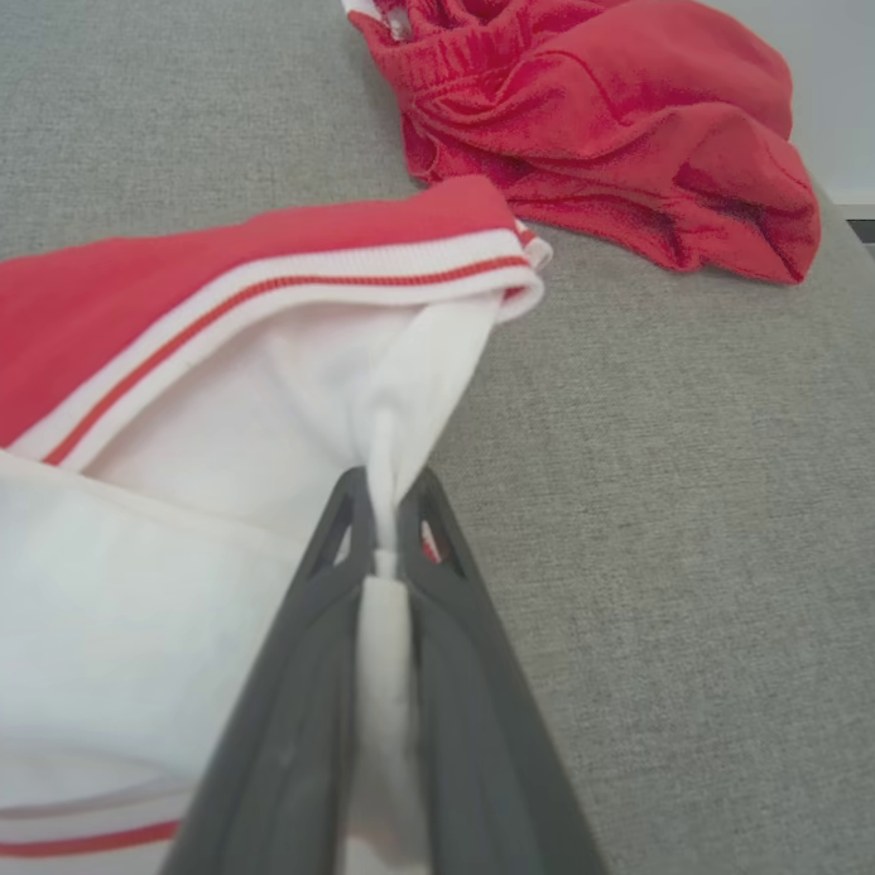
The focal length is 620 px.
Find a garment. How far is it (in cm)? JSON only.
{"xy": [595, 94], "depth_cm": 18.7}
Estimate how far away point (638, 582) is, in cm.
15.8
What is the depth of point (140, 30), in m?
0.246
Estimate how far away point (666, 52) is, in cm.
19.4
